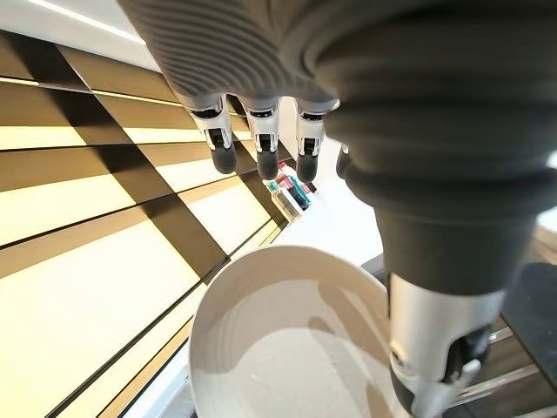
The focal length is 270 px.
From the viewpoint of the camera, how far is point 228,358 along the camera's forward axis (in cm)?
23.3

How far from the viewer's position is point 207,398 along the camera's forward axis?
21.9 cm

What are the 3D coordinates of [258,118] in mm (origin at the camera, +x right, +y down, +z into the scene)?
(-14, -59, 152)

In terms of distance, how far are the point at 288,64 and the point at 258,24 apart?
0.011 metres

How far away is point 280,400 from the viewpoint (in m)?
0.218

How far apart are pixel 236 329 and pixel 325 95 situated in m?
0.197

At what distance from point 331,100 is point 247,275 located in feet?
0.496

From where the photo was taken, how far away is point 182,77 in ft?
0.294

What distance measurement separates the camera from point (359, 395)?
7.97 inches

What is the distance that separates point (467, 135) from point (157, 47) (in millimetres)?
81

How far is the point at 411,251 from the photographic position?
6.3cm

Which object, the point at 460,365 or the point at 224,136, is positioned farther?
the point at 224,136

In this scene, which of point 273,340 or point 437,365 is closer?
point 437,365

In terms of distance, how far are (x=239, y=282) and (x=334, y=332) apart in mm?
88

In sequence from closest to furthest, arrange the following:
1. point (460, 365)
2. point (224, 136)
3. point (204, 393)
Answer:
1. point (460, 365)
2. point (224, 136)
3. point (204, 393)

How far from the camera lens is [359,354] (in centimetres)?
21.3

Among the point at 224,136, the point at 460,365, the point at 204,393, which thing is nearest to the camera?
the point at 460,365

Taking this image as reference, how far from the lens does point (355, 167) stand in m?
0.067

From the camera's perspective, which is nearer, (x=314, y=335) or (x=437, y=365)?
(x=437, y=365)

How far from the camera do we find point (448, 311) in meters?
0.063

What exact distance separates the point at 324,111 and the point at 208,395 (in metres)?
0.225

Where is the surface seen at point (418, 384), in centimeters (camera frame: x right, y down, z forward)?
(3.7, 4.4, 7.7)

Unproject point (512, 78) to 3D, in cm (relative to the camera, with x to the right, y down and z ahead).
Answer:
(3.7, -2.4, 4.5)
